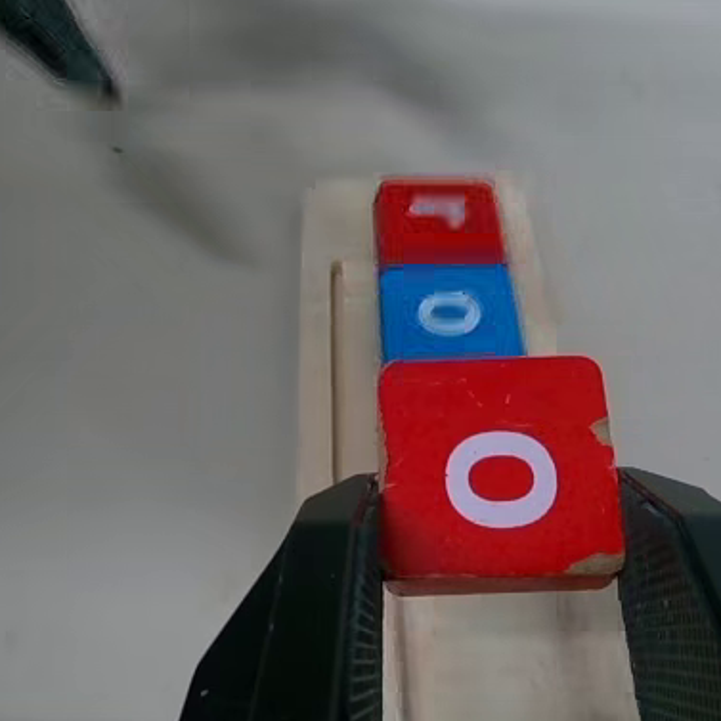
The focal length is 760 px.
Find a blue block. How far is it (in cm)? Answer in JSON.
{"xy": [440, 312], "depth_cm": 17.4}
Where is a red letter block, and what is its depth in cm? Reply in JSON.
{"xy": [500, 475], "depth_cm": 9.4}
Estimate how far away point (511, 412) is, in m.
0.098
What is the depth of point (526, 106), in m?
0.236
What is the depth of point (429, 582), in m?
0.089
